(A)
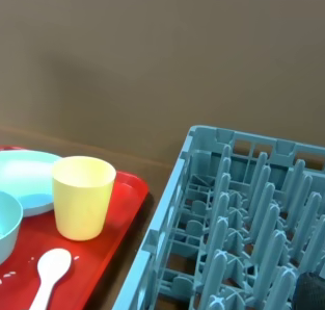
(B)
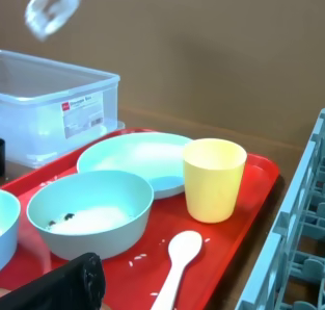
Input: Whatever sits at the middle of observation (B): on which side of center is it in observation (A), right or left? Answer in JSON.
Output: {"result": "left"}
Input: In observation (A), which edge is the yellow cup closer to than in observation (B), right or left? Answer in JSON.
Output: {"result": "left"}
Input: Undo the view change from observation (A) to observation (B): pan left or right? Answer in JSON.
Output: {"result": "right"}
